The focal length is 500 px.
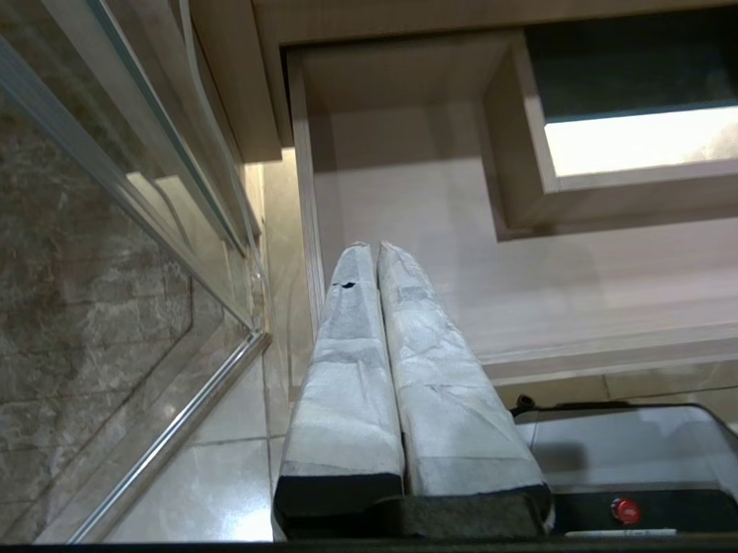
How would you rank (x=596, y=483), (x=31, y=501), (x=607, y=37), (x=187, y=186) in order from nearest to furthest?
(x=187, y=186)
(x=596, y=483)
(x=31, y=501)
(x=607, y=37)

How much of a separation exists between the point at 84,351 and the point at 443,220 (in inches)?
22.92

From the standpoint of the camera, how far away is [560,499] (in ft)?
1.915

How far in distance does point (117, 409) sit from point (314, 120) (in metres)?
0.519

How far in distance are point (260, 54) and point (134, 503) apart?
25.65 inches

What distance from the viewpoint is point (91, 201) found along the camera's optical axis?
82.4 cm

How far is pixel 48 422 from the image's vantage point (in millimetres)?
717

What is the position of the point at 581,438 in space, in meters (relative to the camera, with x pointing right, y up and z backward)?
(0.244, -0.190, -0.603)

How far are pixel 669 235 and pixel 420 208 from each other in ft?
1.051

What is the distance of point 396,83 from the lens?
63.5 centimetres

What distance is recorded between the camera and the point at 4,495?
2.254ft

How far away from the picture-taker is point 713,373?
879 mm

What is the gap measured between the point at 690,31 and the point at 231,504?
0.981m

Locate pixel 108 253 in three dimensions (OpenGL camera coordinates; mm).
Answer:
(-439, 39, -806)

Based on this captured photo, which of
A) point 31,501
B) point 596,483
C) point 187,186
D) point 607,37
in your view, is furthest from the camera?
point 607,37

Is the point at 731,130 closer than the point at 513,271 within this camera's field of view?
No

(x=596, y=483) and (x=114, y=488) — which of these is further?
(x=114, y=488)

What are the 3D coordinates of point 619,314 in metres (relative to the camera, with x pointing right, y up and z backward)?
(0.301, -0.047, -0.636)

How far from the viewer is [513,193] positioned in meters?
0.625

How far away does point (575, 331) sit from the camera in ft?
2.049

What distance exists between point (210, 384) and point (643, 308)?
60.3 centimetres

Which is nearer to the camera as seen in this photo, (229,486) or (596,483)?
(596,483)

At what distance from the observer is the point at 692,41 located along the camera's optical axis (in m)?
0.786
